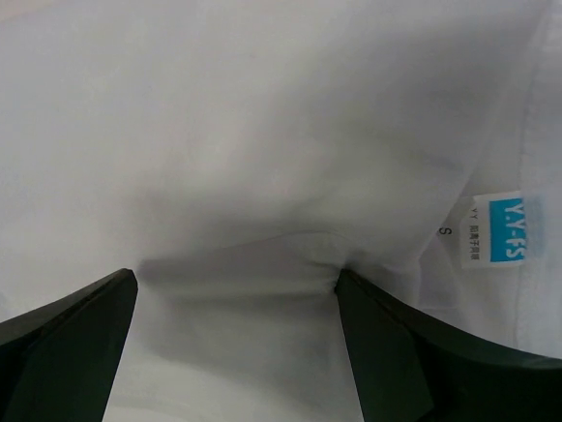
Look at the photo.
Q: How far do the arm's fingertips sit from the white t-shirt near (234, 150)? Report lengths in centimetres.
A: 5.0 cm.
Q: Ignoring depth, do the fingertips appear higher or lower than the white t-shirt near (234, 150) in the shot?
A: Lower.
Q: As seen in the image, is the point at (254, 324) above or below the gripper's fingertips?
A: Below.
